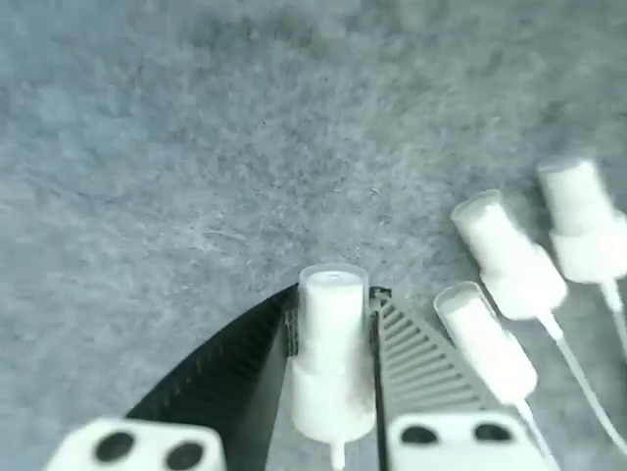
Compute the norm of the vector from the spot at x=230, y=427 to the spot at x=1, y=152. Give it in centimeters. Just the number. 13.4
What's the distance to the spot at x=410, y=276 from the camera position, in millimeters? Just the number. 162
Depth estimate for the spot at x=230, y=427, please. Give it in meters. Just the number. 0.082
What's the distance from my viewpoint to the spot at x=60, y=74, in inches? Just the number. 5.7
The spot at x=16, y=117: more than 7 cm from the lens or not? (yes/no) yes
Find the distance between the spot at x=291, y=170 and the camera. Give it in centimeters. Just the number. 15.3
